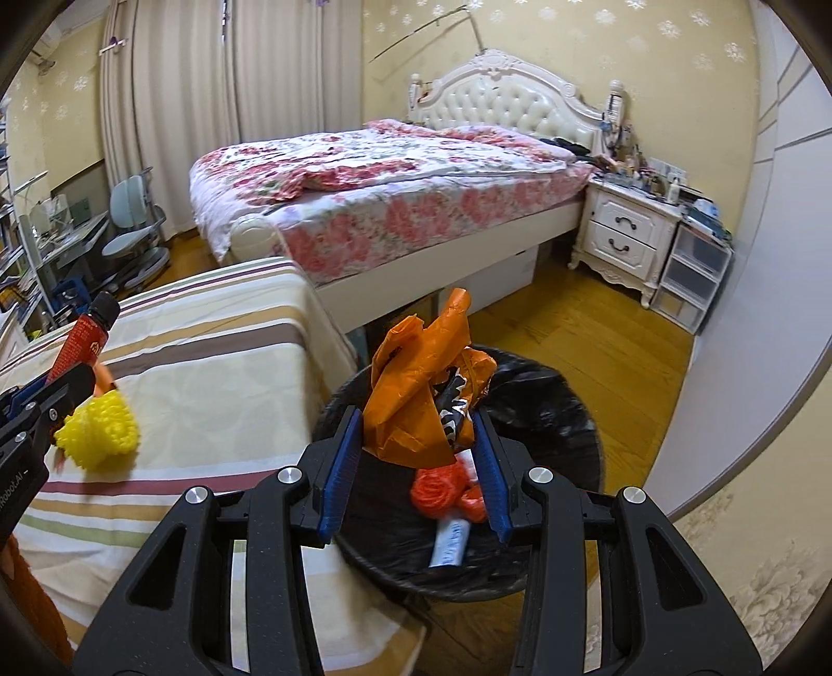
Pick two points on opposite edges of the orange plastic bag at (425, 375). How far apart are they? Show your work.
Real span ≈ 4.2 cm
Edges: (373, 359), (483, 393)
Apparent span = sqrt((483 - 373)^2 + (393 - 359)^2) = 115 px
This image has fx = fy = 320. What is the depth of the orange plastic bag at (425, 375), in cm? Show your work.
Depth = focal length * real span / apparent span = 320 * 4.2 / 115 = 11.7 cm
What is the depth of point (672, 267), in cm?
122.5
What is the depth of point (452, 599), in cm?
16.0
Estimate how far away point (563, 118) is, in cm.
153.3
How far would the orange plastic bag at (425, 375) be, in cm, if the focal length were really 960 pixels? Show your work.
Depth = focal length * real span / apparent span = 960 * 4.2 / 115 = 35.1 cm
